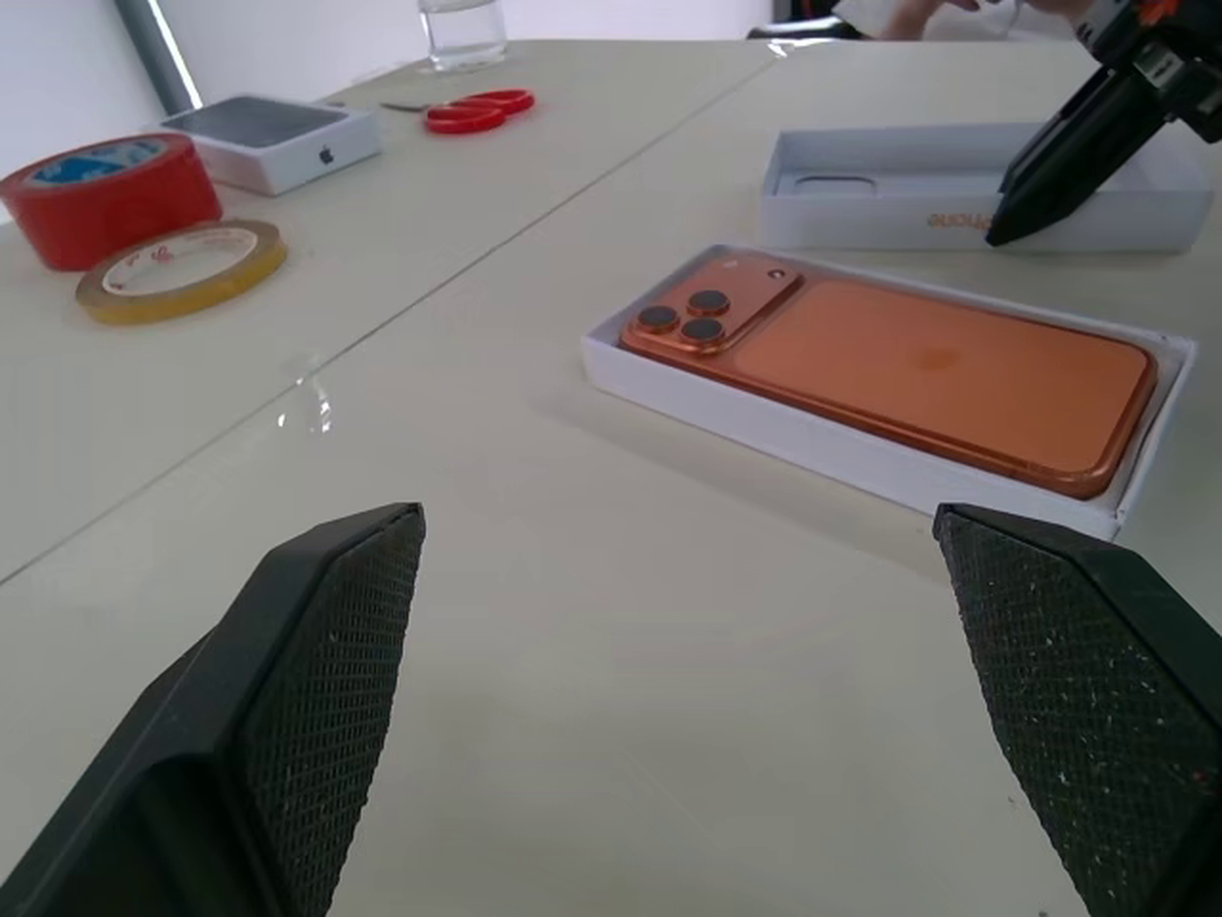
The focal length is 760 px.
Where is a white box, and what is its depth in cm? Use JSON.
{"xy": [913, 478], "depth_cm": 21.0}
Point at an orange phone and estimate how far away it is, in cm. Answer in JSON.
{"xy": [808, 333], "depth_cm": 25.7}
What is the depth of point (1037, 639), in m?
0.079
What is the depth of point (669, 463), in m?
0.246
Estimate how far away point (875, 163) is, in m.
0.402
